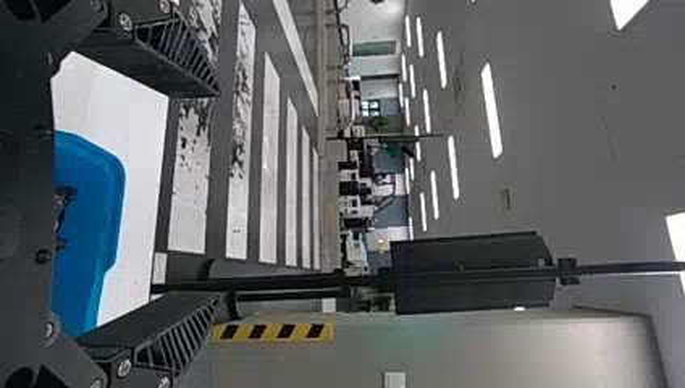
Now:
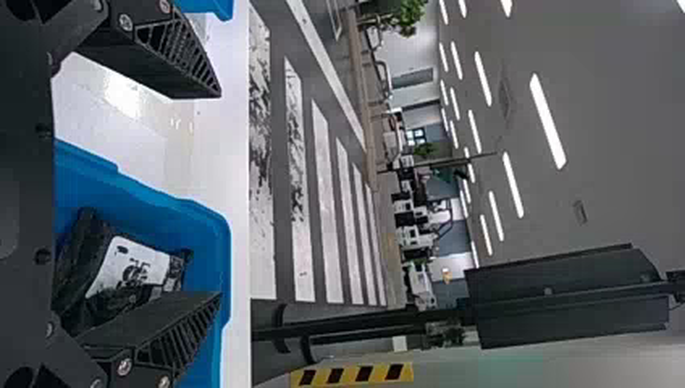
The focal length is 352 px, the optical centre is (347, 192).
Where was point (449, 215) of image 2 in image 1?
[392, 190]
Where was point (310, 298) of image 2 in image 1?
[242, 255]
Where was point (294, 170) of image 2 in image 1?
[238, 124]
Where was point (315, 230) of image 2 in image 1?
[254, 188]
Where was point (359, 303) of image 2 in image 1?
[292, 264]
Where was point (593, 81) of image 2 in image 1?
[536, 80]
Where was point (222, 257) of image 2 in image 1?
[112, 200]
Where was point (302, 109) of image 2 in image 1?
[254, 61]
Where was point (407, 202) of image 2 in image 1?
[353, 172]
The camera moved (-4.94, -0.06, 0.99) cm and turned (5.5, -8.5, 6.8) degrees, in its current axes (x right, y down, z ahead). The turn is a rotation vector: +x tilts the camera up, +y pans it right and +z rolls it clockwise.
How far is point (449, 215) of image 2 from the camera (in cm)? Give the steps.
In image 1: (392, 190)
Lens distortion: small
Without the rotation = (392, 190) rotated by (-5.5, 8.5, -6.8) degrees = (448, 216)
Disparity in x = 448 − 449 = -1 px, too small to triangulate
Estimated depth ≈ 1175.9 cm
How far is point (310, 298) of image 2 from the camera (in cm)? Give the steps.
In image 1: (242, 255)
Lens distortion: small
Without the rotation = (242, 255) rotated by (-5.5, 8.5, -6.8) degrees = (305, 297)
Disparity in x = 305 − 310 = -5 px, too small to triangulate
Estimated depth ≈ 290.2 cm
